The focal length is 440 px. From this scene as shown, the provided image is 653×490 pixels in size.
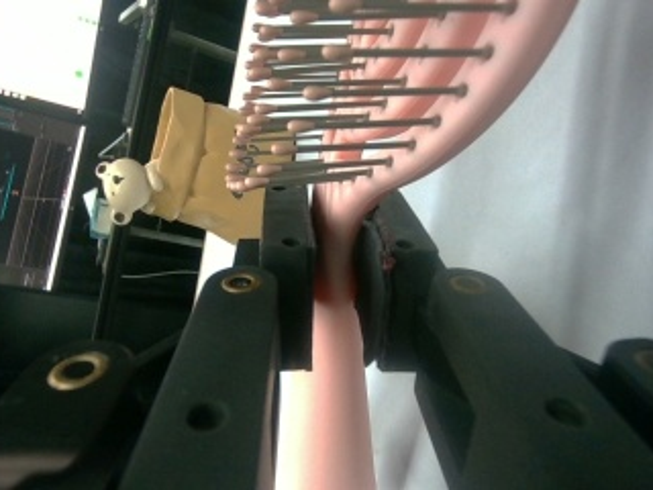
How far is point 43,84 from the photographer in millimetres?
1655

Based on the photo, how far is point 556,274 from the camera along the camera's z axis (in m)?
0.11

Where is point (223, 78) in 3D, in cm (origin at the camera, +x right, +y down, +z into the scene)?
(-40.9, -65.8, 173.2)

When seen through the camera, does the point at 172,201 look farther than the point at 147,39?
No

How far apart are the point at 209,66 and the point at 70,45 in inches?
21.92

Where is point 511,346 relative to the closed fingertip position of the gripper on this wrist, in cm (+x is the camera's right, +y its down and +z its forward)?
(2.6, 1.9, -4.3)

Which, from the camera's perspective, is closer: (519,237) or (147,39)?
(519,237)

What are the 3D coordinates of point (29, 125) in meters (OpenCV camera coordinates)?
(-1.067, -0.429, 1.535)

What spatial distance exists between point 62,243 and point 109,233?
18.16 inches

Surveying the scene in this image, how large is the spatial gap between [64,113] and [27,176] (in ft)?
0.87

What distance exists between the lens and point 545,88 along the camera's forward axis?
4.78 inches

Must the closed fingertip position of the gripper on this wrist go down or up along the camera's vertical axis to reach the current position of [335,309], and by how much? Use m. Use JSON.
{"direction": "down", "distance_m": 0.020}

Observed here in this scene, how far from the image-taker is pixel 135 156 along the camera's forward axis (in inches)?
47.80

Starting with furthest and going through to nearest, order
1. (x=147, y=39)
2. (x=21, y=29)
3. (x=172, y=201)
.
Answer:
(x=21, y=29) → (x=147, y=39) → (x=172, y=201)

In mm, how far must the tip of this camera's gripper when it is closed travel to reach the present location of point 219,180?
155

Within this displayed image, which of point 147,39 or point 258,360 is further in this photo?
point 147,39

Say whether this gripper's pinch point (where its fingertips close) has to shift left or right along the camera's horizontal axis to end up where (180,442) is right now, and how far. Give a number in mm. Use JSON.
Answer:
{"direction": "left", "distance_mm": 16}

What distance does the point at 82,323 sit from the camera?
4.807 feet

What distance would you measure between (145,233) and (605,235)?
164.8 cm

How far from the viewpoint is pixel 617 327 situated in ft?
0.31

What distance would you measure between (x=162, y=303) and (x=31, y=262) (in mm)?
462

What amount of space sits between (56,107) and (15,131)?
0.16 metres

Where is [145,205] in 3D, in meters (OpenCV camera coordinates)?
(-0.100, -0.022, 0.241)

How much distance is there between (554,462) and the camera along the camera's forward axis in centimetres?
4.8

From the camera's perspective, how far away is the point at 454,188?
146mm

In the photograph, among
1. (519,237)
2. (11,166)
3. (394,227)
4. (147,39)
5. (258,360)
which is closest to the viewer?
(258,360)

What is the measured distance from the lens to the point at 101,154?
63.06 inches
